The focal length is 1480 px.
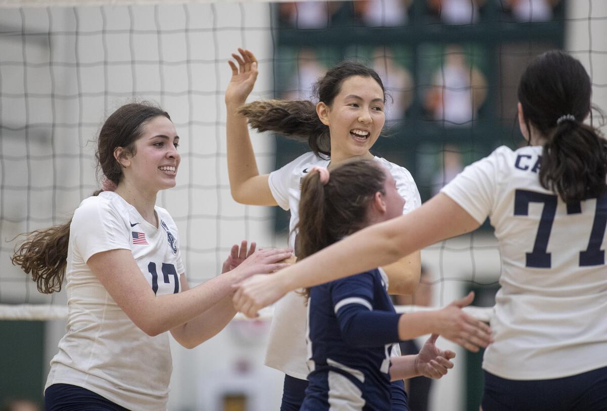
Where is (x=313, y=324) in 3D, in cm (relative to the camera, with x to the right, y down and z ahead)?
(3, 32, 402)

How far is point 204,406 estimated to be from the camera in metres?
13.5

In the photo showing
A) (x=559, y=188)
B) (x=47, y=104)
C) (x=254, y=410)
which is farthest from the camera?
(x=47, y=104)

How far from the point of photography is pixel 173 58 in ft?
50.5

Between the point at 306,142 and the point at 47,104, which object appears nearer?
the point at 306,142

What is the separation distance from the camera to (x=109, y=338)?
16.6ft

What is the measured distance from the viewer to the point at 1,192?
14.9m

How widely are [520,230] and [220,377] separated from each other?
34.0ft

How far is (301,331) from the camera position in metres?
5.18

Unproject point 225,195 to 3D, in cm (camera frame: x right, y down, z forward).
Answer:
(-81, -11, 1541)

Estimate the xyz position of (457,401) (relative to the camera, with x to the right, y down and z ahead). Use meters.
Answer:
(1.43, 1.81, 13.73)

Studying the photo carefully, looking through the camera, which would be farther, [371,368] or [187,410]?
[187,410]

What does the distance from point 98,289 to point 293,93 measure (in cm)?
854

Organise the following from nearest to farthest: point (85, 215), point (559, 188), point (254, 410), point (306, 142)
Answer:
1. point (559, 188)
2. point (85, 215)
3. point (306, 142)
4. point (254, 410)

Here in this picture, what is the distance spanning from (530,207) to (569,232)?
11cm

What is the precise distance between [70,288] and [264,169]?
974cm

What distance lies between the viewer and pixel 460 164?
1348 cm

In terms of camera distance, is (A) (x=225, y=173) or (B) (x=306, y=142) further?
(A) (x=225, y=173)

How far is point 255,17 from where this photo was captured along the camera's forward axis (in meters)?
16.0

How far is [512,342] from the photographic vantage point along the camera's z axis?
11.8 ft

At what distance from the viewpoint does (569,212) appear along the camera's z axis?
11.7 feet

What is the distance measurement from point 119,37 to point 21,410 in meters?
4.64

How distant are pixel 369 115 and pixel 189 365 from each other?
873 cm
